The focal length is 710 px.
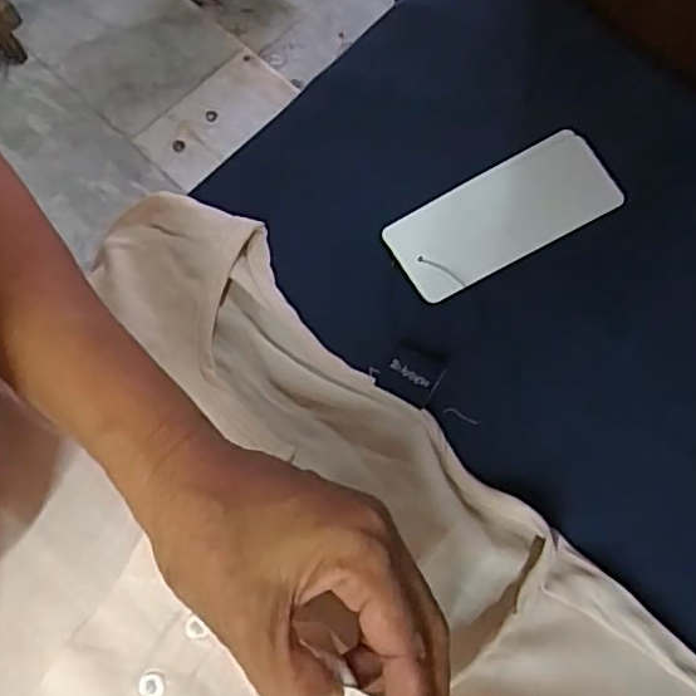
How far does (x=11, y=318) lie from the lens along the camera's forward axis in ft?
0.791

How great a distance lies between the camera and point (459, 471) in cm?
31.8

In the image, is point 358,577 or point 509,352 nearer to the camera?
point 358,577

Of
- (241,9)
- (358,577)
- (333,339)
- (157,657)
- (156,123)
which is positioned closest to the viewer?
(358,577)

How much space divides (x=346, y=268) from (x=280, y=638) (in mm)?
190

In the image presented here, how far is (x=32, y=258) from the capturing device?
10.01 inches

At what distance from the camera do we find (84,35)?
1.408 metres

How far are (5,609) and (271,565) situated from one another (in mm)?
151

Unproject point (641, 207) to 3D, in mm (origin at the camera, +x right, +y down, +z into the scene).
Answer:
(153, -73, 367)

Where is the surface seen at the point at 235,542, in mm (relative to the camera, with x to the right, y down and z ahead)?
(-35, 60, 220)

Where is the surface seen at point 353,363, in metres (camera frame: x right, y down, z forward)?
(0.003, 0.007, 0.333)

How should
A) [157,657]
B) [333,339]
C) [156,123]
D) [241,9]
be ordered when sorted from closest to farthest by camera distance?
[157,657], [333,339], [156,123], [241,9]

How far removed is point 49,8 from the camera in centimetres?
140.5

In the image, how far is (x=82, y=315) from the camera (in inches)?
9.90

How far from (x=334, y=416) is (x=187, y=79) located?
119.5cm

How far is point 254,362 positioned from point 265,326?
0.018 m

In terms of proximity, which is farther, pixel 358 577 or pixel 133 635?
pixel 133 635

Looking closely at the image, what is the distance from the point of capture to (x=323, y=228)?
0.364 meters

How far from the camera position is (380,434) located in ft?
1.051

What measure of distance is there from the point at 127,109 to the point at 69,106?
0.108m

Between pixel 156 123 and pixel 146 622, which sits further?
pixel 156 123

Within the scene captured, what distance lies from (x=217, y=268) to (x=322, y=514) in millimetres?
156

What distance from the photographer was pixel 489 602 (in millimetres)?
308
